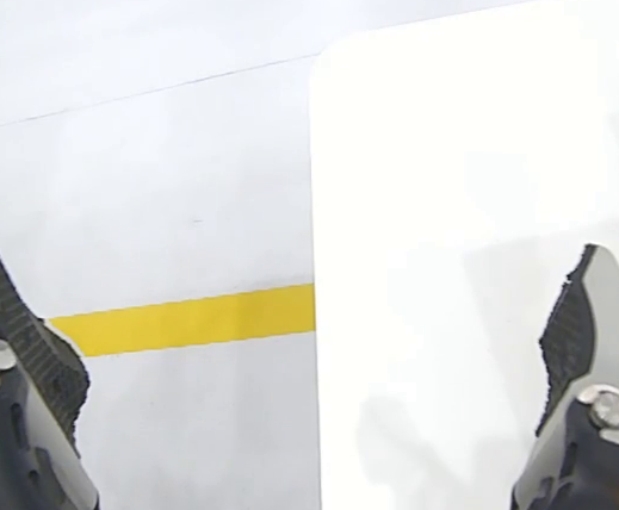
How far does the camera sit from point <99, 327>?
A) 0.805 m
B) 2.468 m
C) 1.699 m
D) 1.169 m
D)
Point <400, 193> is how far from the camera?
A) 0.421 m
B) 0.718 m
A)
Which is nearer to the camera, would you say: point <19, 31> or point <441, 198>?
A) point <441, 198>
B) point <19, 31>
A)
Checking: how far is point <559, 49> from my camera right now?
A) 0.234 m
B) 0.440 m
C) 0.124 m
B)
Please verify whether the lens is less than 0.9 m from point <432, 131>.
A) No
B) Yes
B)
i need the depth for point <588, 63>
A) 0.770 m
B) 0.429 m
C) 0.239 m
B)
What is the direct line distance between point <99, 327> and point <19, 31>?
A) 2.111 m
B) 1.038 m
B)
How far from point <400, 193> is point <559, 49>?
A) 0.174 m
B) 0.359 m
A)
